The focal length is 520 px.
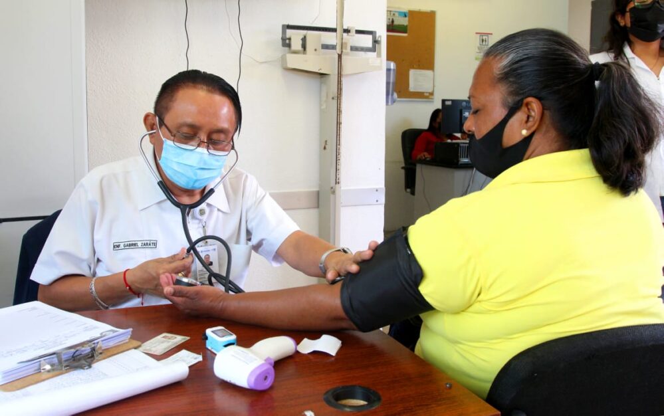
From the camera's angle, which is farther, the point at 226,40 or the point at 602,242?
the point at 226,40

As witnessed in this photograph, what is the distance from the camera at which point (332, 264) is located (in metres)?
1.29

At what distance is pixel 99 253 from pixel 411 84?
4.68 meters

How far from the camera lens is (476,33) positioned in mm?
5770

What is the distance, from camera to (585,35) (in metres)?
5.71

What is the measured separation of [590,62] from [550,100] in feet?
0.37

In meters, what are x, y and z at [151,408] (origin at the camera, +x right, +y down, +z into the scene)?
(-0.24, 0.27, 0.69)

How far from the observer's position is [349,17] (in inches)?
99.3

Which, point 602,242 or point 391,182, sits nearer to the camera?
point 602,242

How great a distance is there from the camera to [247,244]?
5.17 ft

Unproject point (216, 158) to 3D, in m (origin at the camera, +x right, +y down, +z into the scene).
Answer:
(-0.31, -0.13, 1.37)

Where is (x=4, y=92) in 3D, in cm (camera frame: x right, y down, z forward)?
(-103, -36, 162)

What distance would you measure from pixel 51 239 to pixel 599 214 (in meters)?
1.23

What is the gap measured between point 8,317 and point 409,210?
15.9ft

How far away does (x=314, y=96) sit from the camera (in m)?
2.53

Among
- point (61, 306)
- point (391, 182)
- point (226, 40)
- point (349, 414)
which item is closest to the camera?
point (349, 414)

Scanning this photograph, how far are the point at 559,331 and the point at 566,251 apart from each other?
0.39ft

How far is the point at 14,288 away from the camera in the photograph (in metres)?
1.53

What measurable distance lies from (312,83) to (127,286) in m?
1.57

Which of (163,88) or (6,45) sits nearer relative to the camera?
(163,88)

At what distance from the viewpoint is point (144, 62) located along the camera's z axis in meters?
2.23

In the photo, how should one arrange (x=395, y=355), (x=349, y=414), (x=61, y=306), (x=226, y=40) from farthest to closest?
1. (x=226, y=40)
2. (x=61, y=306)
3. (x=395, y=355)
4. (x=349, y=414)

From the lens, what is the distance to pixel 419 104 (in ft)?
18.6
